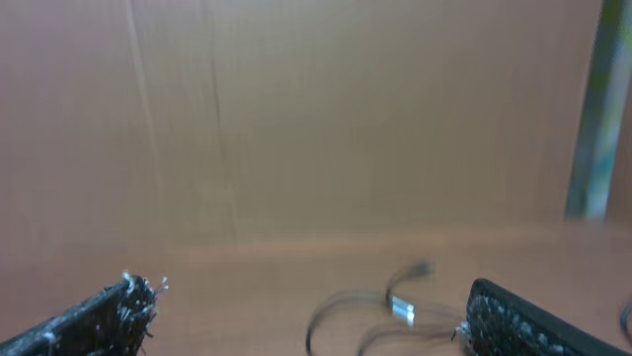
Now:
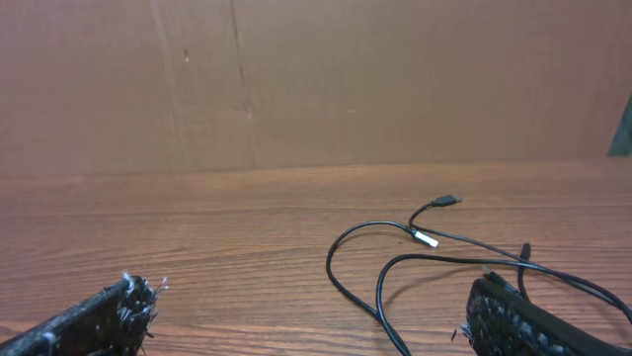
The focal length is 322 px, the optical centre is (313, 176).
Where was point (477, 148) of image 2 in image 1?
[447, 215]
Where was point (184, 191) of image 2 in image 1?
[160, 267]
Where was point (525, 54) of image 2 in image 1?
[479, 131]
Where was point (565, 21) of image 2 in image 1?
[508, 104]
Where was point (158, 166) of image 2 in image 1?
[135, 241]
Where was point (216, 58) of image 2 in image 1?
[198, 138]
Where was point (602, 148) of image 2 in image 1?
[559, 212]
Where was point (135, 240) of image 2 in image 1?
hidden
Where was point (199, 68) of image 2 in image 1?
[182, 147]
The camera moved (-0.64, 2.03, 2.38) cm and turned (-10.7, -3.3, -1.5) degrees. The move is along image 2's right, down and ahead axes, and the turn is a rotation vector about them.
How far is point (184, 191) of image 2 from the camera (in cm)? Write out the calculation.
Same point in image 1: (160, 267)
Lens distortion: small
Without the rotation = (160, 267) rotated by (10.7, 3.3, 1.5) degrees = (185, 200)
Disparity in y = 200 − 191 = 9 px, too small to triangulate
Depth by eye ≈ 59.4 cm
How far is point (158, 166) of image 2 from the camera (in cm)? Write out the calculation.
Same point in image 1: (135, 241)
Lens distortion: small
Without the rotation = (135, 241) rotated by (10.7, 3.3, 1.5) degrees = (161, 175)
Disparity in y = 175 − 166 = 9 px, too small to triangulate
Depth by eye ≈ 68.1 cm
